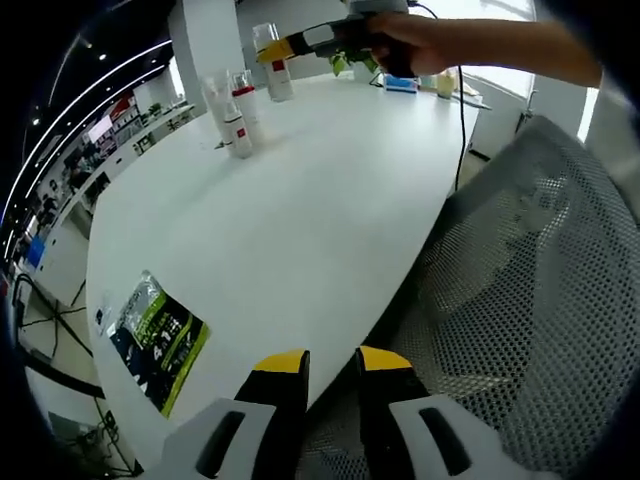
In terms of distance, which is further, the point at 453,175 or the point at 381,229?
the point at 453,175

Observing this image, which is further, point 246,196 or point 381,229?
point 246,196

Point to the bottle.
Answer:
(274,67)

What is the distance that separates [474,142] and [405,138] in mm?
2260

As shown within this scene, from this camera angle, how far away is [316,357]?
0.472 ft

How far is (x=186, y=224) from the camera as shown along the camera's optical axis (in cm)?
24.5

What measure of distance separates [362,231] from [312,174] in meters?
0.125

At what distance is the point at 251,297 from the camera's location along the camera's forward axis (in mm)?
177

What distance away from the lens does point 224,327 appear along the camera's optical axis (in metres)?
0.160

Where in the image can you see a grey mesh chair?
(530, 279)

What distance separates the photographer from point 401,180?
262 millimetres

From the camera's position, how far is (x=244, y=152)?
0.330 meters

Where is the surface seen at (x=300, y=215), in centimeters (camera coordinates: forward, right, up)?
(23.3, -3.2, 4.2)

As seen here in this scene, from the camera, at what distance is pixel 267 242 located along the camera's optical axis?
212mm

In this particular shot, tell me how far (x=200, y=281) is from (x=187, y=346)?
0.229ft

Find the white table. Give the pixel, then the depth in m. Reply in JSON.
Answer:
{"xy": [300, 229], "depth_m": 0.220}

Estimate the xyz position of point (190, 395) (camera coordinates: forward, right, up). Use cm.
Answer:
(12.0, -11.9, -12.3)

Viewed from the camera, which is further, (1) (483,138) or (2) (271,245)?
(1) (483,138)

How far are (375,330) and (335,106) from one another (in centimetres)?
58.6

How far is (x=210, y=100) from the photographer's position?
25.1cm
